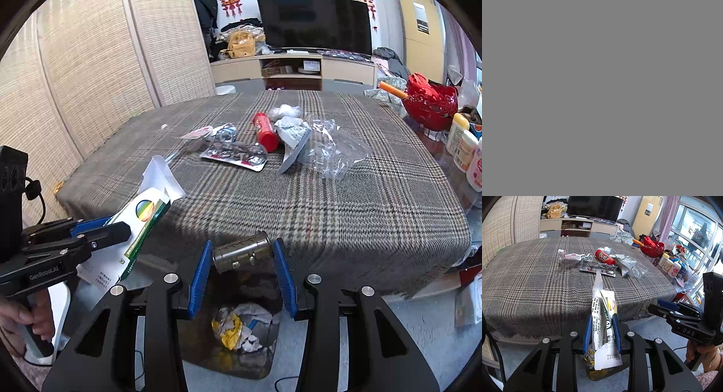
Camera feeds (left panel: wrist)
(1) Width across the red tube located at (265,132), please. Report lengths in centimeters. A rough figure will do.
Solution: 3cm
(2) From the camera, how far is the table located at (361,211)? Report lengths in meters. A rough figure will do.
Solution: 0.17m
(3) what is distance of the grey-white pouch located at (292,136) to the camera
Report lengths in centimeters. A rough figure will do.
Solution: 21cm
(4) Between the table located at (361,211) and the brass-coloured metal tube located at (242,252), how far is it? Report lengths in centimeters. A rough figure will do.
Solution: 14cm
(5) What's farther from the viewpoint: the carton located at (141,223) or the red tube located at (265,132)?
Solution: the red tube
